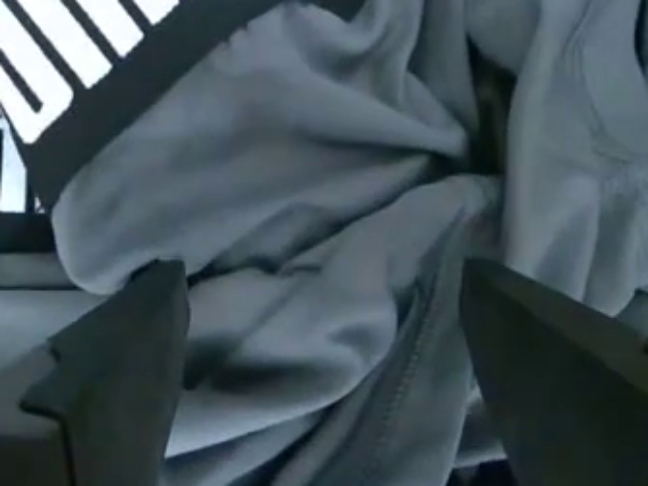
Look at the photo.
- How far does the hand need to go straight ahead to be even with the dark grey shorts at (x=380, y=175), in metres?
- 0.026 m
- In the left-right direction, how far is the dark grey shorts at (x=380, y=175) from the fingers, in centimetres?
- right: 1.1 cm
